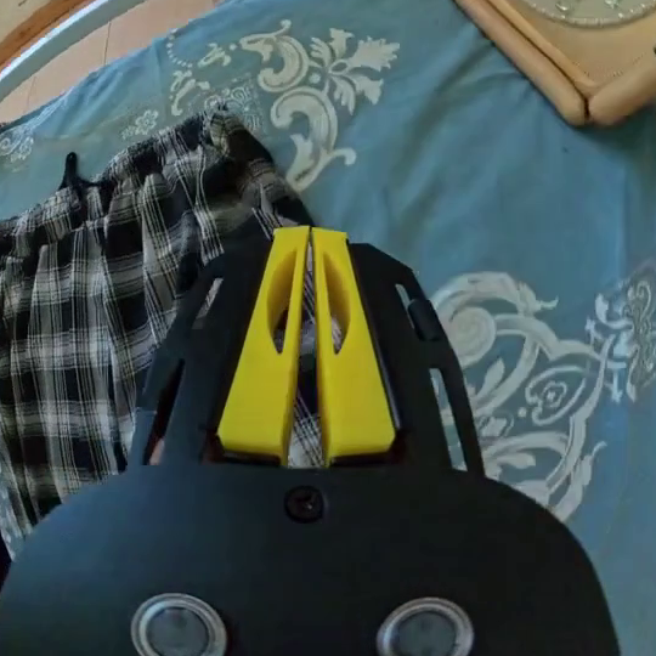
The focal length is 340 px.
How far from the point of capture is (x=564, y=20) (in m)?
0.192

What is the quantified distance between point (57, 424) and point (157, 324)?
168 millimetres

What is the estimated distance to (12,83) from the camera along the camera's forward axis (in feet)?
0.849

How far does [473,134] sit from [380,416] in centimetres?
28.5

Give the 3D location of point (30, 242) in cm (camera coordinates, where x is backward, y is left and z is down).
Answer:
(-29.1, 34.0, -7.8)

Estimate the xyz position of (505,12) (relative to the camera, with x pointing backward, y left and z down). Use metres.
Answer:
(-0.231, -0.204, -0.314)

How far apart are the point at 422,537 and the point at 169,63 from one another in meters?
0.482

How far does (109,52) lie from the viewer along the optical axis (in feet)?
3.344

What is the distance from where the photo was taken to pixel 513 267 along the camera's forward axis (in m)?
0.245

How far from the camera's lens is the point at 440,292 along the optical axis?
0.823 feet

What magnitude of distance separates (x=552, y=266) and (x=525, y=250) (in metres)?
0.026

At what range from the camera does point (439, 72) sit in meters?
0.260

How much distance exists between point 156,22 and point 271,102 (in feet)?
5.008

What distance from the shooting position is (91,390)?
0.908 ft

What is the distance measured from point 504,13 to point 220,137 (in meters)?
0.332

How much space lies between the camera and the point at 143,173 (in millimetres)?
276

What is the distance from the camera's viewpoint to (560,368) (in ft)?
0.769

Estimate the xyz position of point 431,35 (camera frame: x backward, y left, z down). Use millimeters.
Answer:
(-263, -120, -296)
